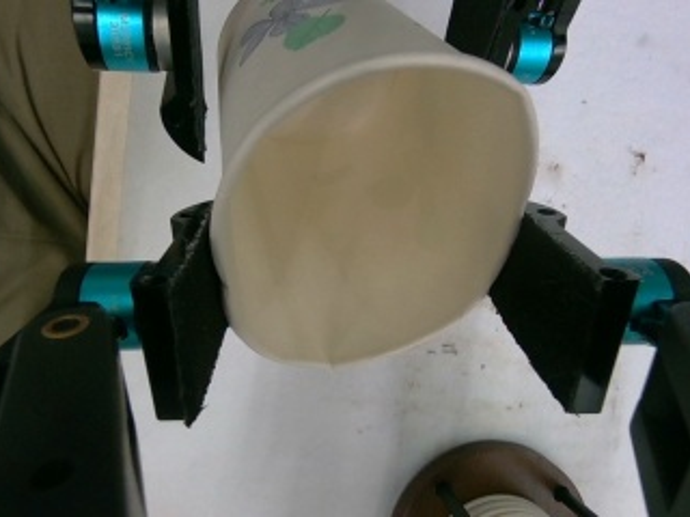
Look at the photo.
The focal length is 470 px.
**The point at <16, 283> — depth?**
Depth: 27.4cm.

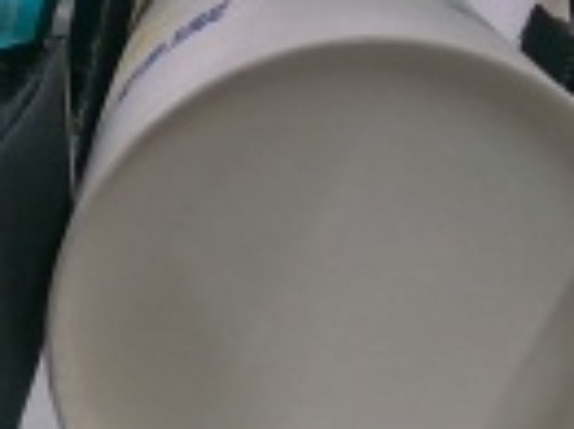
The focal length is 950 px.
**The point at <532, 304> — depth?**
Depth: 8.1cm.

